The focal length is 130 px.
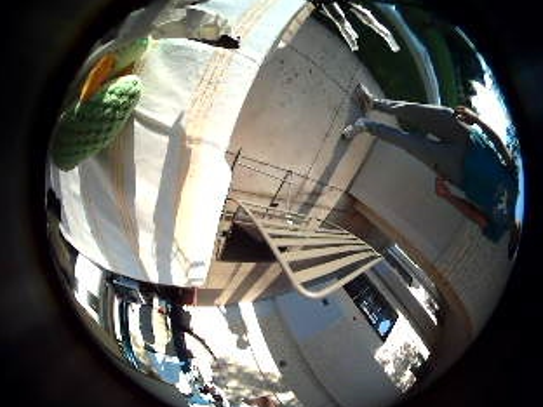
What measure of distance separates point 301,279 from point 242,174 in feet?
2.585

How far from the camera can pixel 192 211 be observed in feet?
0.358

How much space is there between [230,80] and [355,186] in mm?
1585

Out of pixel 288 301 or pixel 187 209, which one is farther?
pixel 288 301

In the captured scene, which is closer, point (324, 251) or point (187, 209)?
point (187, 209)

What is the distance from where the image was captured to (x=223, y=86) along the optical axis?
64 mm

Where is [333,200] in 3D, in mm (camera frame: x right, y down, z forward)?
(682, -18, 1360)

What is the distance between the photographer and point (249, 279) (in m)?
1.773

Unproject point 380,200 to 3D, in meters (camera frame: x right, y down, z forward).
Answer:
(1.090, 0.000, 1.060)

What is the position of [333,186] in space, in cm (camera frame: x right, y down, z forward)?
(62.3, -15.7, 123.0)

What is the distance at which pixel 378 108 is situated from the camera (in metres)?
0.777

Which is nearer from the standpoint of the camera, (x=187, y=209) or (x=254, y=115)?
(x=187, y=209)

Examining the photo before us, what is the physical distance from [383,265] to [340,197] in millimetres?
5187

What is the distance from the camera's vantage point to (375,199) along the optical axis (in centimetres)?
110.8

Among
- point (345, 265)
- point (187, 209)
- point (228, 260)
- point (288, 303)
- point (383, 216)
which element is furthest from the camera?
point (288, 303)

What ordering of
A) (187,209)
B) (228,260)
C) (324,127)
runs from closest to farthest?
1. (187,209)
2. (228,260)
3. (324,127)

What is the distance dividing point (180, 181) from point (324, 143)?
106.1 cm

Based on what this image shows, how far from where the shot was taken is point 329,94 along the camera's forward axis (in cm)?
68.6

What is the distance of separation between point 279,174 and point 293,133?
1.048ft

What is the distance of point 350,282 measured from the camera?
4.419 m

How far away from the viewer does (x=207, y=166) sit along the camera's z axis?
0.305 ft

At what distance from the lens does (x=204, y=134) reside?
3.14 inches

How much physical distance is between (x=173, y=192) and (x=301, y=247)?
25.3 centimetres
